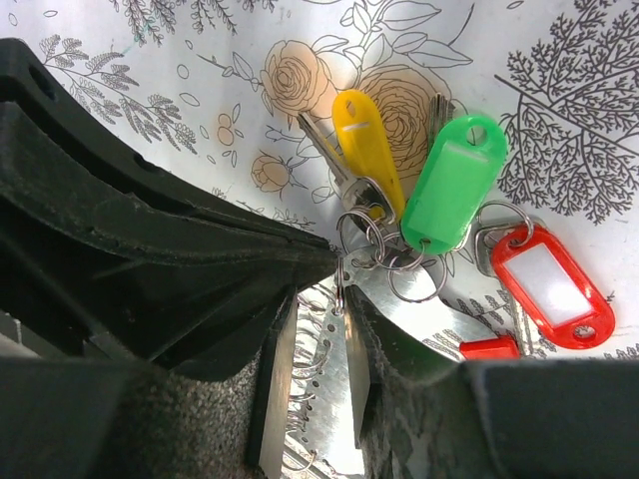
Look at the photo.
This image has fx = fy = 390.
from the camera's view, the yellow tag at pixel column 360, row 132 is, relative to the red-tagged key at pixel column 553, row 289, on the left.
In image terms, the vertical direction the red-tagged key must move to reach the green tag at pixel column 460, row 172 is up.
To reach the yellow tag at pixel column 360, row 132, the green tag at pixel column 460, row 172 would have to move horizontally in the image, toward the left.
In this shot, the vertical image direction of the yellow tag at pixel column 360, row 132 with respect to the red-tagged key is up.
